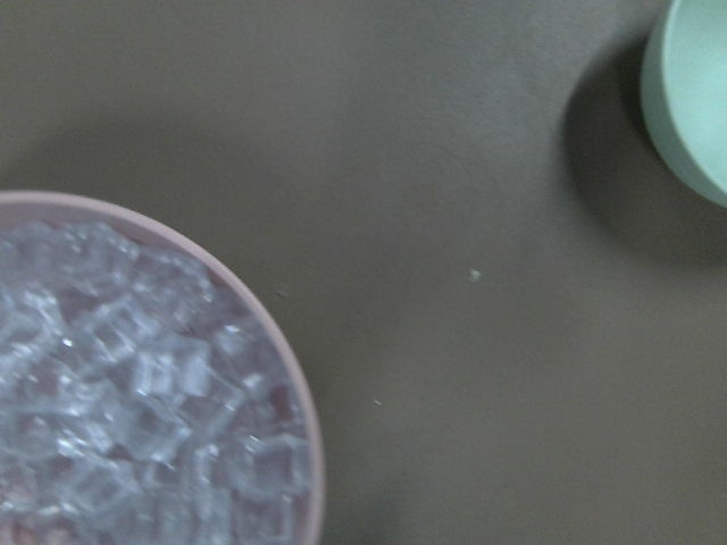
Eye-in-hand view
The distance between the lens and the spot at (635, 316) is 273 mm.
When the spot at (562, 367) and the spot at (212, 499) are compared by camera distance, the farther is the spot at (562, 367).
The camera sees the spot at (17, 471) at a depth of 213 mm.
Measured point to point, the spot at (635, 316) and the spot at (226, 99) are 240 mm apart.
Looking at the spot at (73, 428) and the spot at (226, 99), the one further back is the spot at (226, 99).
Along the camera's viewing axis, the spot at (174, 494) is 213 mm out.
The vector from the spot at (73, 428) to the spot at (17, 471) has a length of 29 mm.
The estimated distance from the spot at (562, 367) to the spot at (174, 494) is 195 mm.
